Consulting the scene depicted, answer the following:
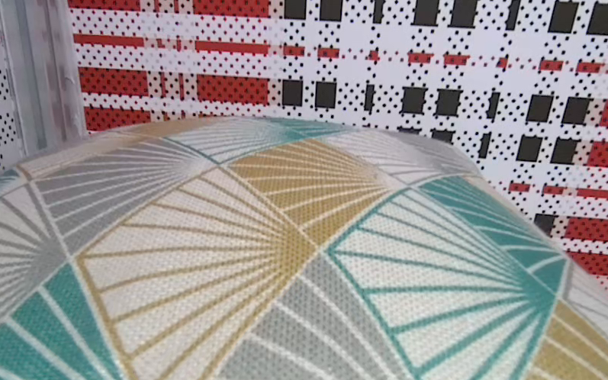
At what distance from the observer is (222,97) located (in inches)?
19.97

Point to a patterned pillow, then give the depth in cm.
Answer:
(261, 349), 13.8 cm

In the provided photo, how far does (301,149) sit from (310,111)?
0.823 feet

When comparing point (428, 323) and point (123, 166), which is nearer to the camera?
point (428, 323)

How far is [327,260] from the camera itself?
6.48 inches

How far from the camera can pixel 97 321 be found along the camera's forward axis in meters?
0.15

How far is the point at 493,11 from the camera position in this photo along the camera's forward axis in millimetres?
462

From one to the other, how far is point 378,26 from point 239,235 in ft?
1.12

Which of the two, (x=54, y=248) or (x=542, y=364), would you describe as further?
(x=54, y=248)

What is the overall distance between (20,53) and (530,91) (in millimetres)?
439

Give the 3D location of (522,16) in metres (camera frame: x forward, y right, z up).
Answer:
(0.461, 0.178, 0.128)

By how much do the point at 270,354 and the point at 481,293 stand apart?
7.3 centimetres

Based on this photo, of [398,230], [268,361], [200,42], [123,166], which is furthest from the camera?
[200,42]

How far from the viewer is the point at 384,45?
479mm

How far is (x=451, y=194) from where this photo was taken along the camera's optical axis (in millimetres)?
234

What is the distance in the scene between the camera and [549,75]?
0.47 meters

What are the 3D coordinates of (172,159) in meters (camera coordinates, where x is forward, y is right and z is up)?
(0.234, -0.059, 0.011)

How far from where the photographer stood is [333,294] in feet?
0.50
